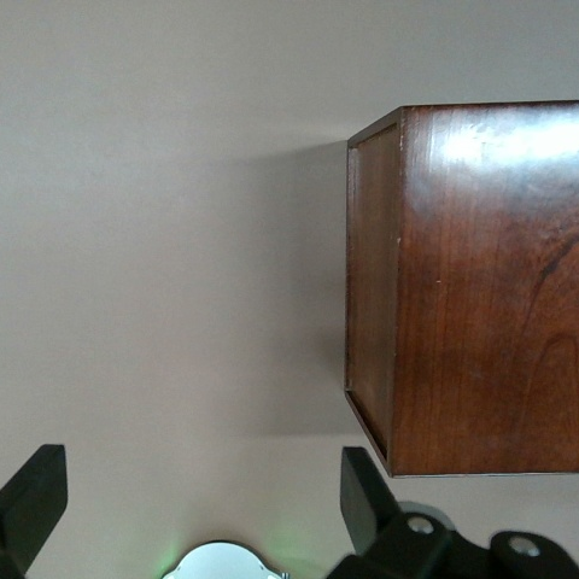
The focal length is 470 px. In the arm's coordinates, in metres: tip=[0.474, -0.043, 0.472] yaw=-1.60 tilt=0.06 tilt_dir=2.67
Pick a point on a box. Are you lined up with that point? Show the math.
Box: at (490, 282)
Going straight down, the gripper lands at: (235, 288)
Error right in the picture: about 0.233 m
Error up in the picture: about 0.032 m
Picture right, in the arm's axes = (cos(yaw), sin(yaw)) = (cos(-1.60), sin(-1.60)) = (-0.029, -1.000)
Picture up, in the arm's axes = (-sin(yaw), cos(yaw)) = (1.000, -0.029)
Move = error right * picture right + error up * picture up = 0.233 * (-0.029, -1.000) + 0.032 * (1.000, -0.029) = (0.025, -0.234) m
New position = tip + move = (0.474, -0.043) + (0.025, -0.234) = (0.499, -0.277) m
Length of the move = sqrt(0.025^2 + (-0.234)^2) = 0.235 m
Lined up (within 0.02 m)? 0.235 >= 0.02, so no
